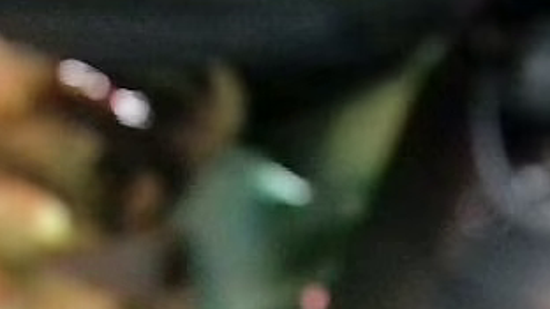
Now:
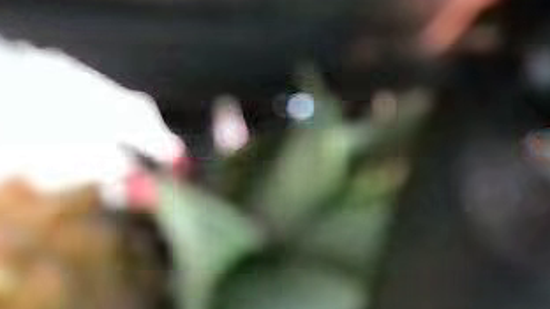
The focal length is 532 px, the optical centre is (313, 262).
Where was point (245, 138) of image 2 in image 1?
hidden
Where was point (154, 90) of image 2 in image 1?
on the gripper
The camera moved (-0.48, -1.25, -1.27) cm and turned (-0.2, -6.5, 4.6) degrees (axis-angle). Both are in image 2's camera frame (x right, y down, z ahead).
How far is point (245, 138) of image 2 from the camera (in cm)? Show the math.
Same point in image 1: hidden, so can't triangulate
Depth by eye ≈ 10.3 cm
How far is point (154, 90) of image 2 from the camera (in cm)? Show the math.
Same point in image 1: it moves with the camera, so can't triangulate
Depth by eye ≈ 6.2 cm
